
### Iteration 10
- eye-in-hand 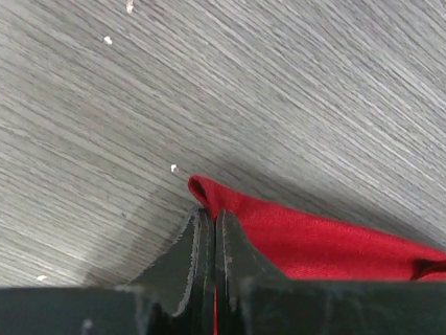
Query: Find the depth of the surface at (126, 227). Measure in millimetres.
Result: 174

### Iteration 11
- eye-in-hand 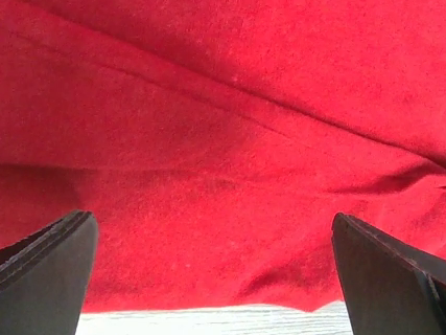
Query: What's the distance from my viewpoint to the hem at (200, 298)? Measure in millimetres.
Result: 207
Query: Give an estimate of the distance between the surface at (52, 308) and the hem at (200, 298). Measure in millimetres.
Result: 109
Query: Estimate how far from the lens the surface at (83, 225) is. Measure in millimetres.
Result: 133
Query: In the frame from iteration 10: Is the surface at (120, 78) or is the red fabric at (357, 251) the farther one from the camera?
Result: red fabric at (357, 251)
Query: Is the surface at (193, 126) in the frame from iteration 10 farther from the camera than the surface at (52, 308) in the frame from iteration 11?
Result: yes

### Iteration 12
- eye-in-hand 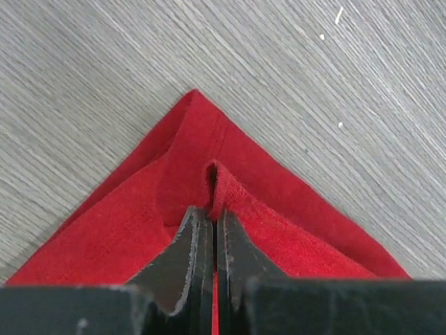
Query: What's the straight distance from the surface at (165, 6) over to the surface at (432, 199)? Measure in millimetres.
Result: 226
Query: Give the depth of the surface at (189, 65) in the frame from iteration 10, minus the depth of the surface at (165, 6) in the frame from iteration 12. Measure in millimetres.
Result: -58
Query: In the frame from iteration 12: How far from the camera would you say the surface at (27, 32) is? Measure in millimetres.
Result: 201
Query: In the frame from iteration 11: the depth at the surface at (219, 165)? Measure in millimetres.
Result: 183
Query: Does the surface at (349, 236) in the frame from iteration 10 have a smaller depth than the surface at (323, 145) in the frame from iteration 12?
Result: yes
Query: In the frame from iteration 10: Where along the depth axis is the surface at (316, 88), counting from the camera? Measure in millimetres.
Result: 175
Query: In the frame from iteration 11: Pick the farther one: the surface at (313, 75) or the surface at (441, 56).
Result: surface at (441, 56)
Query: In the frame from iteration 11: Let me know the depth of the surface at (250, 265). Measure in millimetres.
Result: 218
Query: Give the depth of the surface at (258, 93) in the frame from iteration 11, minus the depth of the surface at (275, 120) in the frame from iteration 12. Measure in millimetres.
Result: -64
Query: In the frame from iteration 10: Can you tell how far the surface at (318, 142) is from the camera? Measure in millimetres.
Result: 182
